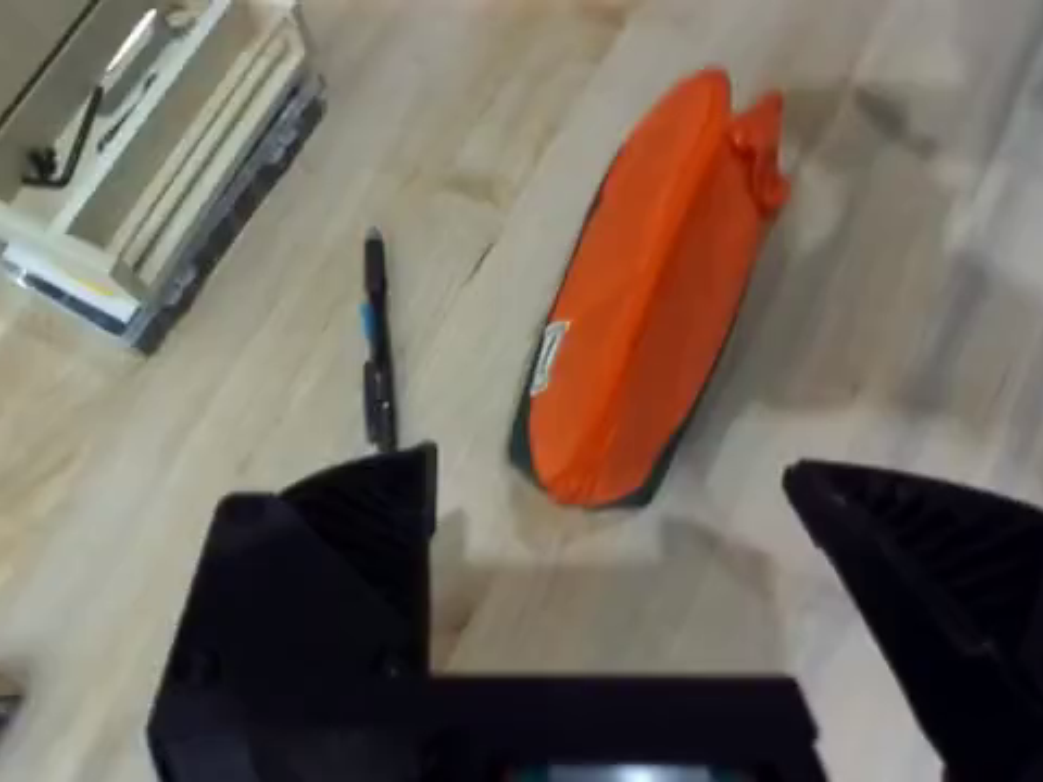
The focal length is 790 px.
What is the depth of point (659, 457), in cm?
38.0
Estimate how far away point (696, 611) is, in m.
0.38
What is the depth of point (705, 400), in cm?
40.1
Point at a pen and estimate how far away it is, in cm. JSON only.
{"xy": [379, 337], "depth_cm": 42.7}
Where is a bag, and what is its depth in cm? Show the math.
Location: (650, 294)
Edge pixels: (561, 502), (732, 100)
Apparent size = √((732 - 561)² + (502 - 100)²) = 437 px
Actual size ≈ 19.2 cm
Distance from the camera = focal length · actual size / apparent size = 790 · 19.2 / 437 = 34.7 cm
